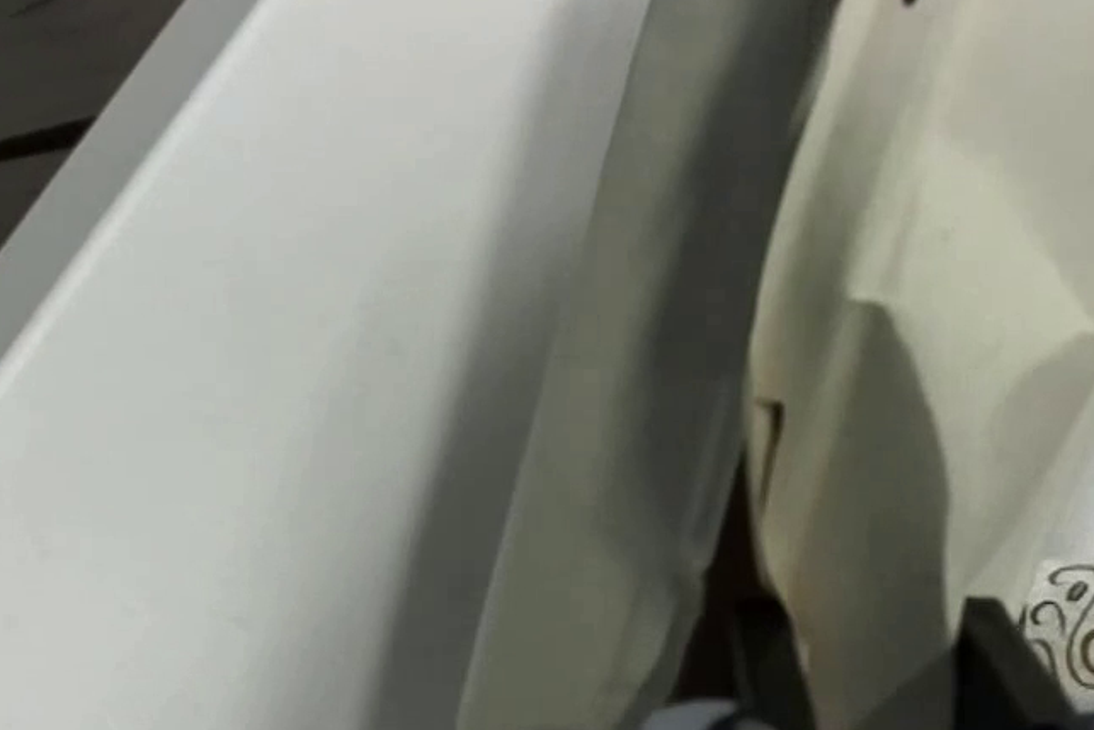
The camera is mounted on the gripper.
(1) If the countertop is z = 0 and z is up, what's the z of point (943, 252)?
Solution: about 13.2 cm
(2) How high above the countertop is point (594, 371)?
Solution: about 8.8 cm
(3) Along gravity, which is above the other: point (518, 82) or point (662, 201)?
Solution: point (662, 201)
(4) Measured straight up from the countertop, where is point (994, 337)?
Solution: about 13.5 cm
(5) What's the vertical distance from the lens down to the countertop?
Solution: about 21.3 cm
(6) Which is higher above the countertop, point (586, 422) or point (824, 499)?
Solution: point (824, 499)
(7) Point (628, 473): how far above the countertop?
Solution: about 9.4 cm
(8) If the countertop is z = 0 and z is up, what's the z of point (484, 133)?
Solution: about 0.0 cm
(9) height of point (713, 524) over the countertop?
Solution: about 10.7 cm
